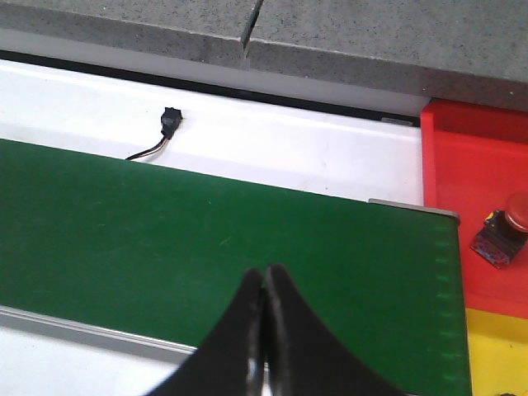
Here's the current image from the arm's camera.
axial distance tip to the red button at (x=517, y=201): 23.2 cm
wrist frame vert delta from the tool axis to the yellow tray at (x=497, y=336): 17.6 cm down
the red button at (x=517, y=201) left-right offset from the jaws: 21.7 cm to the right
the yellow tray at (x=497, y=336) L-R distance from jaws: 20.3 cm to the right
